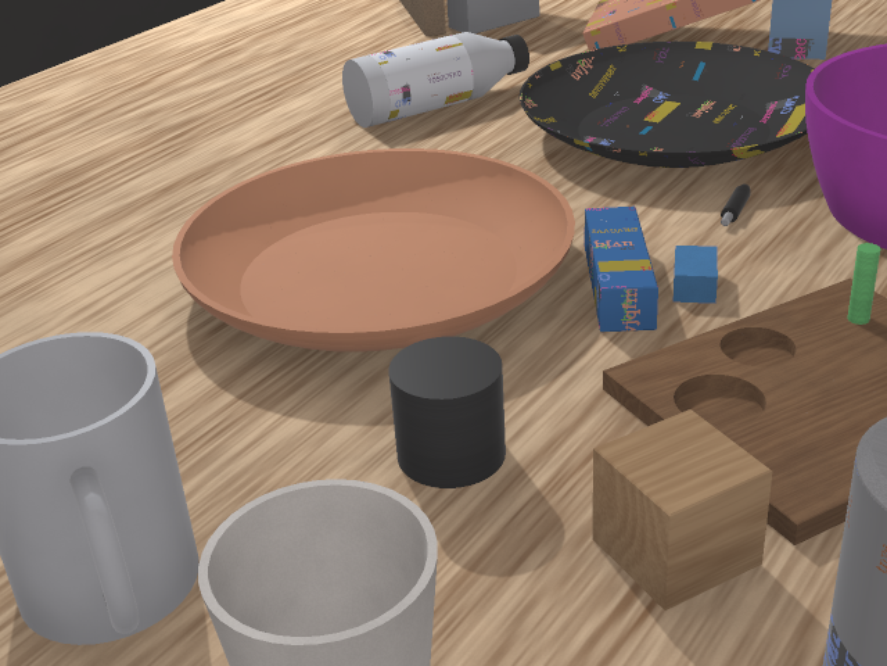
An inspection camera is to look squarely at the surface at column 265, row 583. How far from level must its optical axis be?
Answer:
7 deg
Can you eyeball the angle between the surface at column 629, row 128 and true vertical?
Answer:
90 deg
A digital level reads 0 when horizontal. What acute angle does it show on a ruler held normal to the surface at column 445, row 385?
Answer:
90 deg
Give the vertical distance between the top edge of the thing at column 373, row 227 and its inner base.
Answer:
30mm
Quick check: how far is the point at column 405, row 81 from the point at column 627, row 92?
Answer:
179mm
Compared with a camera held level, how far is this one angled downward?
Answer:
32 deg
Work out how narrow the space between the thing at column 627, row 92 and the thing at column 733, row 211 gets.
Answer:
19mm
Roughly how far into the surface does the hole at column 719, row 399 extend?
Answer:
8mm
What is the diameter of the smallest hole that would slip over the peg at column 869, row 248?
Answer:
11mm
